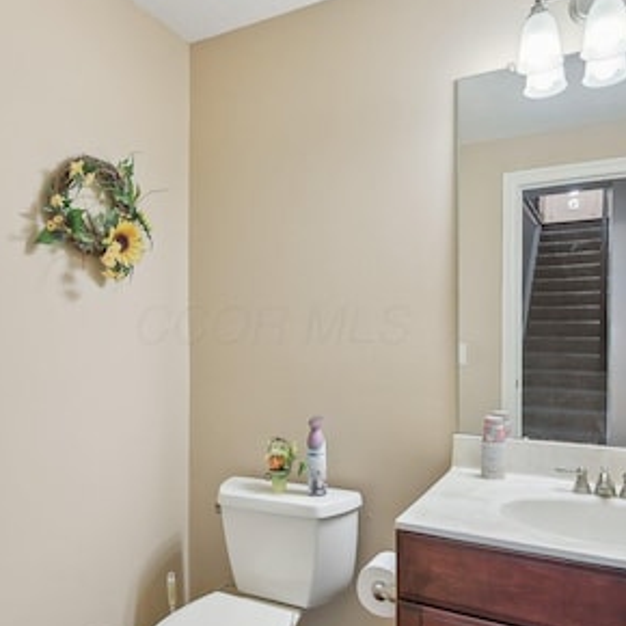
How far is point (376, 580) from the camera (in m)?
1.395
